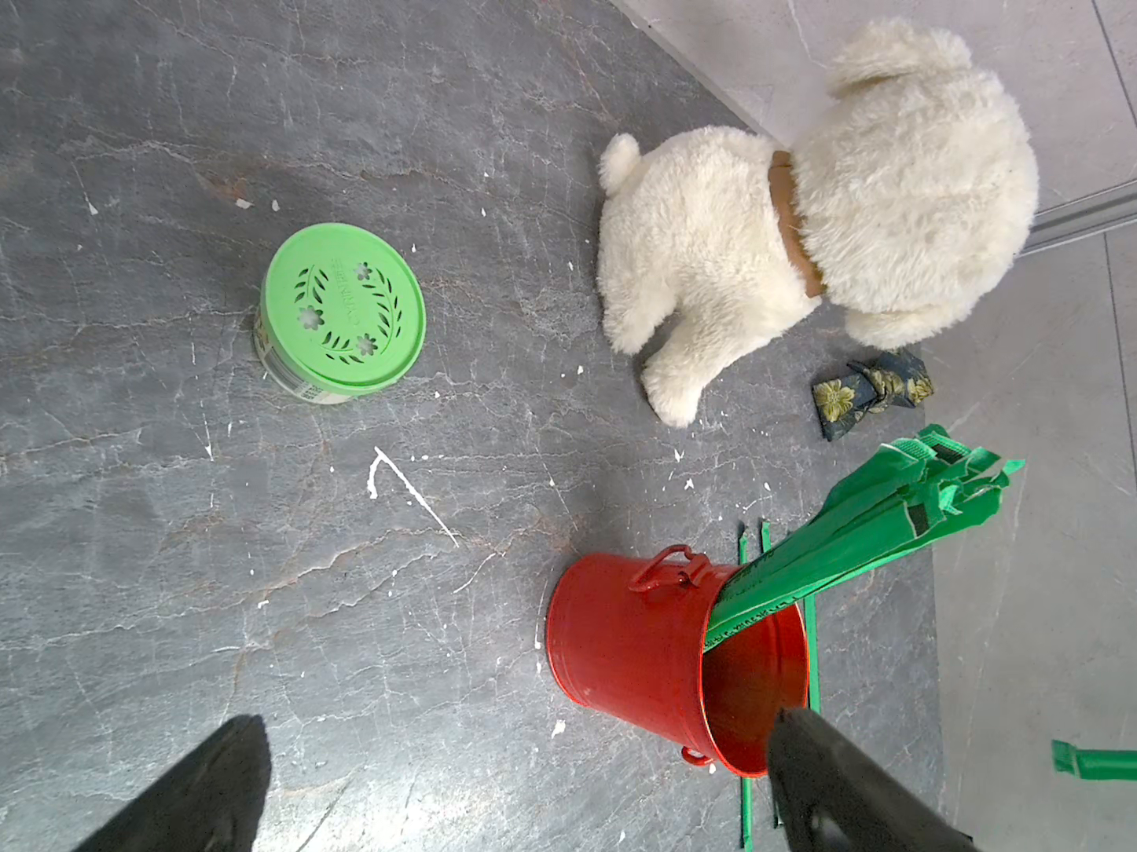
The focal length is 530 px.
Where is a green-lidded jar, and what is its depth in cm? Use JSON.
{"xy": [343, 315], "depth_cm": 22.1}
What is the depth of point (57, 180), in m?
0.210
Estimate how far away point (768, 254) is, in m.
0.311
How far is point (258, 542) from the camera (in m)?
0.239
